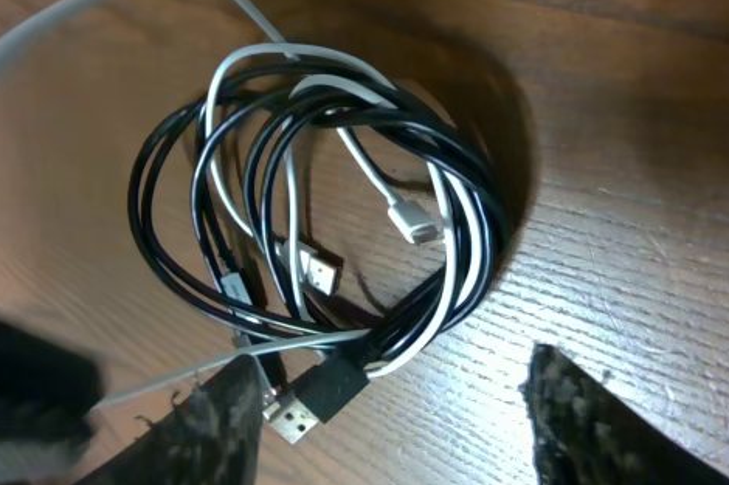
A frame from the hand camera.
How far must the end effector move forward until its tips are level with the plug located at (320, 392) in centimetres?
5.3cm
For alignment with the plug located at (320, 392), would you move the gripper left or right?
left
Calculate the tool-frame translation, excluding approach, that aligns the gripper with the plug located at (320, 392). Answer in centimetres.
left 2.1cm / down 4.6cm
